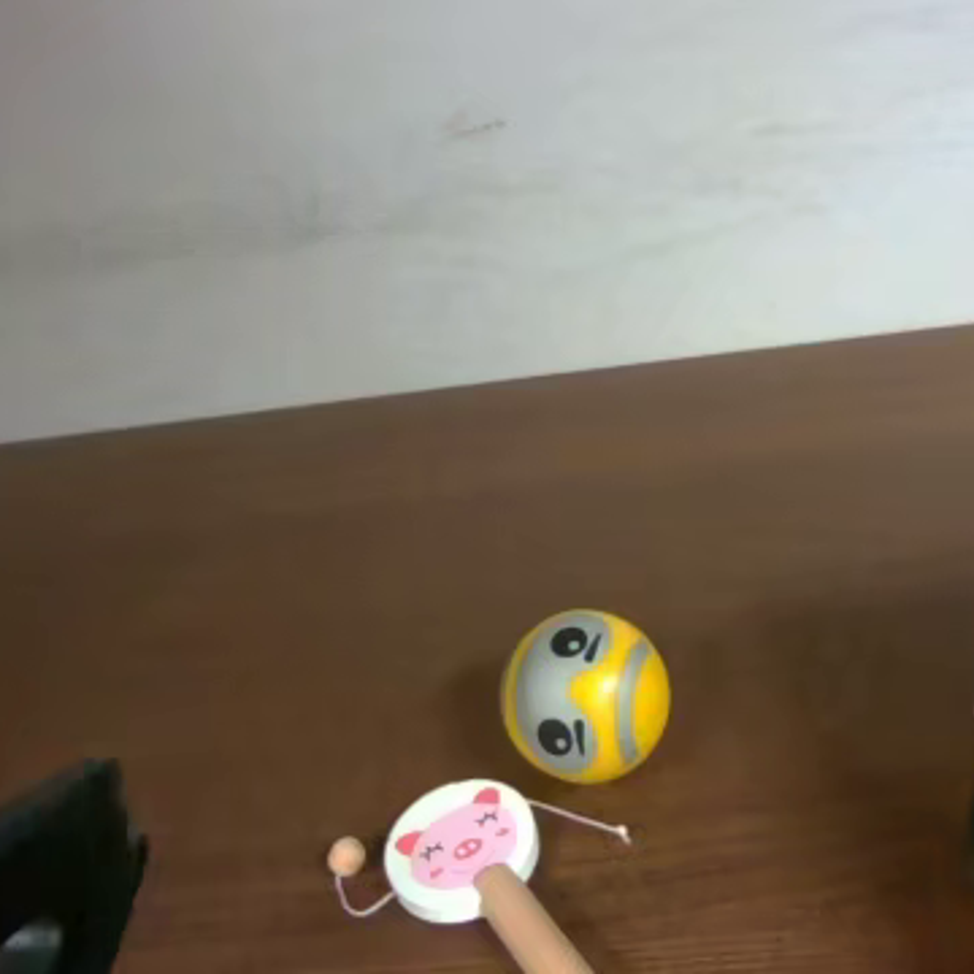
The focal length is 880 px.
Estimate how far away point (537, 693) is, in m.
0.284
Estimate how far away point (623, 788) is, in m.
0.307
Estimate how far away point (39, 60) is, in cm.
53.5
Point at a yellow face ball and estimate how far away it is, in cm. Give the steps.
Pixel: (588, 675)
Edges: (506, 669), (665, 722)
Apparent size = sqrt((665 - 506)^2 + (722 - 669)^2) = 168 px
True size: about 5.6 cm
Depth = focal length * true size / apparent size = 880 * 5.6 / 168 = 29.3 cm
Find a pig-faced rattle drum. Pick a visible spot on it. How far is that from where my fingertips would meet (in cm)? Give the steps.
Where the fingertips would meet: pixel (555, 801), depth: about 9.5 cm
Pig-faced rattle drum: pixel (461, 848), depth: about 28.1 cm
Ahead = object depth - fingertip depth = 28.1 - 9.5 = 18.6 cm
Right of the fingertips: about -3.2 cm
Down from the fingertips: about 8.1 cm
Distance = sqrt(ahead^2 + right^2 + down^2) = sqrt(18.6^2 + (-3.2)^2 + 8.1^2) = 20.5 cm
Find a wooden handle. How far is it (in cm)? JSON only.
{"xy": [520, 921], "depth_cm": 25.5}
